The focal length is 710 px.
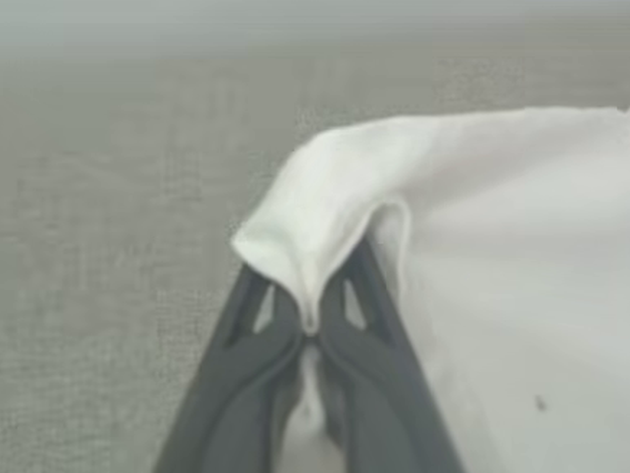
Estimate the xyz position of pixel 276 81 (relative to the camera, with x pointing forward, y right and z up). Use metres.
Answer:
(0.373, -0.021, 0.083)

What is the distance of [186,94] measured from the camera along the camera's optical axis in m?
0.365

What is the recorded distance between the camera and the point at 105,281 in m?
0.283

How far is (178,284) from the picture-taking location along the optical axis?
0.282 metres

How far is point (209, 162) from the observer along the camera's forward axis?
1.081 feet

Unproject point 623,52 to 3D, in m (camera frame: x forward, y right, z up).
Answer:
(0.396, 0.179, 0.107)

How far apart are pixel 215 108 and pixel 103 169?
0.066 m

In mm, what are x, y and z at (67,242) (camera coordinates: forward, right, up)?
(297, -104, -2)

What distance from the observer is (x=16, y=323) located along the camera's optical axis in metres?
0.271

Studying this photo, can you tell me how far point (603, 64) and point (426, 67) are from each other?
0.101 metres

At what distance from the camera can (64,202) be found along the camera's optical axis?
312 millimetres

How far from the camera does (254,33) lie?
54.9cm

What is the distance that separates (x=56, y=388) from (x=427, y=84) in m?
0.234

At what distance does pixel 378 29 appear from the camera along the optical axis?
0.559 meters

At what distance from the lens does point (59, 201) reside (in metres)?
0.313
